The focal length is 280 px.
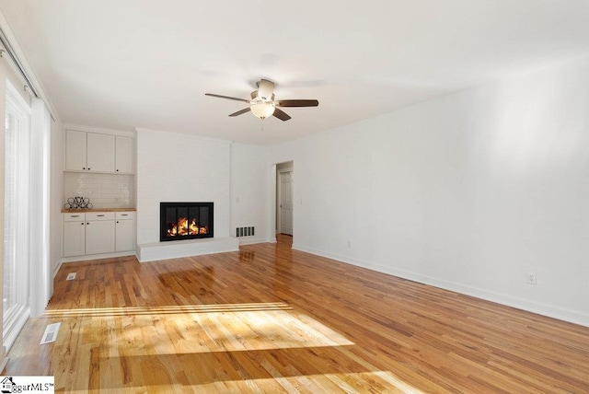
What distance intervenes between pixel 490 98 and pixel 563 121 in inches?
30.8

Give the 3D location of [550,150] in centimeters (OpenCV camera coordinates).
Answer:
(275, -50, 301)

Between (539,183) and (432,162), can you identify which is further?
(432,162)

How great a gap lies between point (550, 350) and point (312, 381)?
2057 mm

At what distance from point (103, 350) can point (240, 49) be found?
9.42 feet

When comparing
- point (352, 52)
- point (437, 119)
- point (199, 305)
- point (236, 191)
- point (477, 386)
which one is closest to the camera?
point (477, 386)

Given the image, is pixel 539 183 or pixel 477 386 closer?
pixel 477 386

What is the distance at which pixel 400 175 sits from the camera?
14.7 feet

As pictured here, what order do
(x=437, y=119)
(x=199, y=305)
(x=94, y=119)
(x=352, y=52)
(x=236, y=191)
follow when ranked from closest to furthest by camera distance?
(x=352, y=52)
(x=199, y=305)
(x=437, y=119)
(x=94, y=119)
(x=236, y=191)

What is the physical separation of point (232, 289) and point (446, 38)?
3.70 meters

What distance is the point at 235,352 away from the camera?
229cm

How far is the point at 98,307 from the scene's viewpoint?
3205 mm

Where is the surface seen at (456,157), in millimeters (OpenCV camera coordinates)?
(2169, -525, 3762)

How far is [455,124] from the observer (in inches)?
148

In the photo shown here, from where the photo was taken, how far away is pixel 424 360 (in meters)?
2.19

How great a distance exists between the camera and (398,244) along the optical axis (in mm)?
4496

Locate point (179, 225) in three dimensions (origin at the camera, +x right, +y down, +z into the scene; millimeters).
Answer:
(-2614, 656, 6340)

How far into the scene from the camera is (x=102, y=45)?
2.58 m

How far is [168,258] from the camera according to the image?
220 inches

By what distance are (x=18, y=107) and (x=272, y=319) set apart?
3348 millimetres

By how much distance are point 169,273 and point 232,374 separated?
118 inches

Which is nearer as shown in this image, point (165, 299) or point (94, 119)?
point (165, 299)

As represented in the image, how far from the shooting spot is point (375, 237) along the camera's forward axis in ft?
15.9
